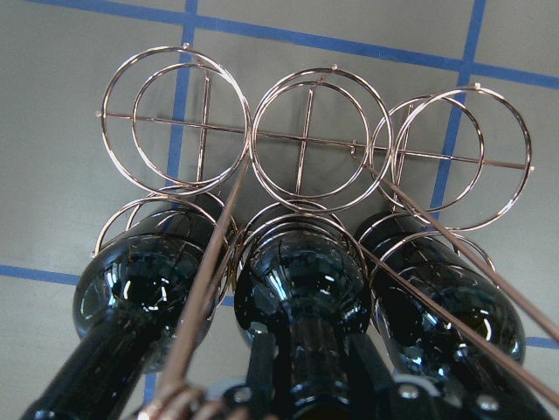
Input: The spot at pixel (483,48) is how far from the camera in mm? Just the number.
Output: 342
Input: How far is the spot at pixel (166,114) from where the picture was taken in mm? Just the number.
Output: 346
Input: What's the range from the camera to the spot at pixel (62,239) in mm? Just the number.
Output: 364
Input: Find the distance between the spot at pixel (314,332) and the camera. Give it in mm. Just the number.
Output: 155
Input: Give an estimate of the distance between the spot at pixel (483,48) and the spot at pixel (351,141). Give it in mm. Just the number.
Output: 135
